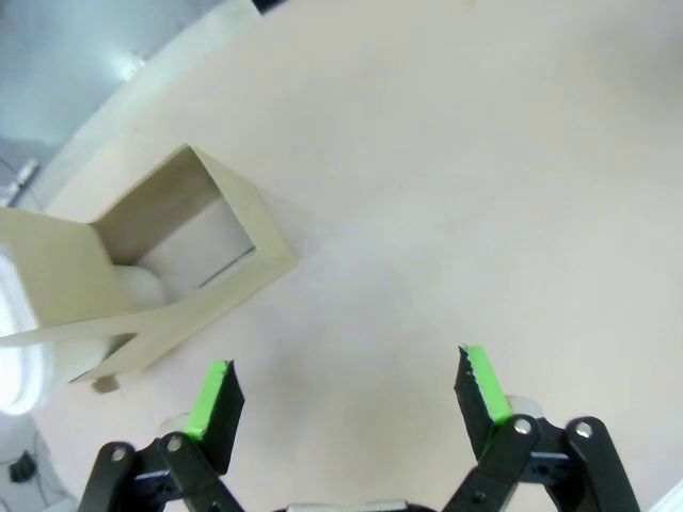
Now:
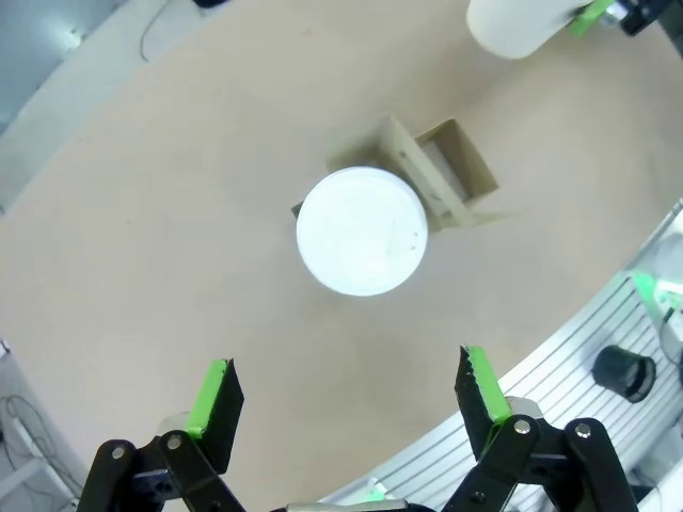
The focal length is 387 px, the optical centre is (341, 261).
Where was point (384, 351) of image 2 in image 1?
hidden
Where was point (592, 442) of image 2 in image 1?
on the gripper
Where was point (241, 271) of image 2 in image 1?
[395, 336]
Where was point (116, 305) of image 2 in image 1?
[181, 375]
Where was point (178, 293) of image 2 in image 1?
[286, 367]
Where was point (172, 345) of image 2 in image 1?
[269, 442]
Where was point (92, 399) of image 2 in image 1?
hidden
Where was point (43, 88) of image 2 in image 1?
[102, 108]
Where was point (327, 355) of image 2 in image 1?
hidden
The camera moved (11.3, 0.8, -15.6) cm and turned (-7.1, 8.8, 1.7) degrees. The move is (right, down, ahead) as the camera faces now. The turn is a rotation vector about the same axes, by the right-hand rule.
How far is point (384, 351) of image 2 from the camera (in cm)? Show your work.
In image 1: hidden, so can't triangulate
Estimated depth ≈ 44.4 cm
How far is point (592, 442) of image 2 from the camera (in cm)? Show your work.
In image 1: it moves with the camera, so can't triangulate
Estimated depth ≈ 8.0 cm
